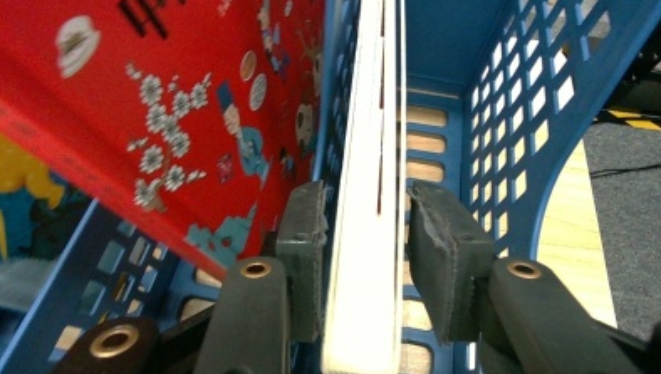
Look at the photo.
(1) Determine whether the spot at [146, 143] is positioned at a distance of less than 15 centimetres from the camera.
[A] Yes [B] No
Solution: [A] Yes
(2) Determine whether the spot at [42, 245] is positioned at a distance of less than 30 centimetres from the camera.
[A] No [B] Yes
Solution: [B] Yes
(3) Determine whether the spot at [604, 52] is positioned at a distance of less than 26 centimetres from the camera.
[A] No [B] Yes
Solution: [B] Yes
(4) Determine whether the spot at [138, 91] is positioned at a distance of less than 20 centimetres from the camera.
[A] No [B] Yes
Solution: [B] Yes
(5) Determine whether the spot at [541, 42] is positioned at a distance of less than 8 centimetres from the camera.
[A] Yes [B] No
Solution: [B] No
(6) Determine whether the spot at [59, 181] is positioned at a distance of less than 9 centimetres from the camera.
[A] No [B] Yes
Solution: [A] No
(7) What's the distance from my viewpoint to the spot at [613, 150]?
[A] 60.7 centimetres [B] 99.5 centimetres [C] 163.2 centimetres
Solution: [B] 99.5 centimetres
